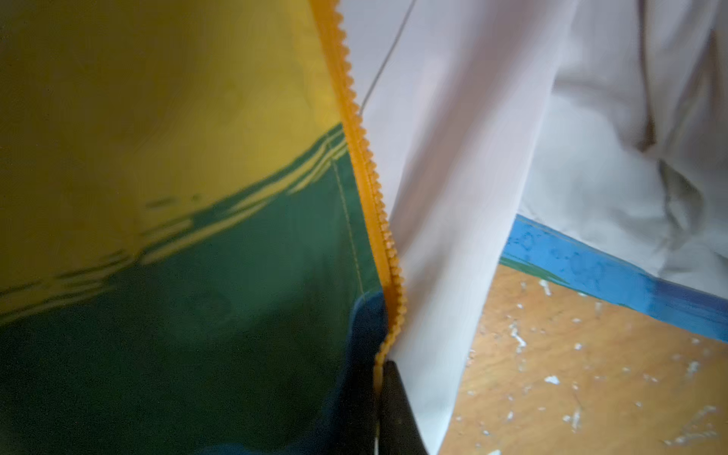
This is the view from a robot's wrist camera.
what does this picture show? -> a close-up of a yellow, green and blue garment with an orange zip edge and a white lining, lying over a wooden-looking surface.
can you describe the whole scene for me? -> a piece of clothing or similar fabric fills most of the view, with yellow, green and dark blue areas on the left and an orange toothed zip edge running down beside them. the pale inside of the fabric is on the right, with a blue strip along its lower edge. below that is a tan, wood-like surface scattered with white flecks.
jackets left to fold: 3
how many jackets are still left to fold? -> 3 jackets
Checking: how far is the surface at (520, 381) from the blue edging at (591, 267)? Answer in a sentence. -> Measured point to point, the surface at (520, 381) and the blue edging at (591, 267) are 6.9cm apart.
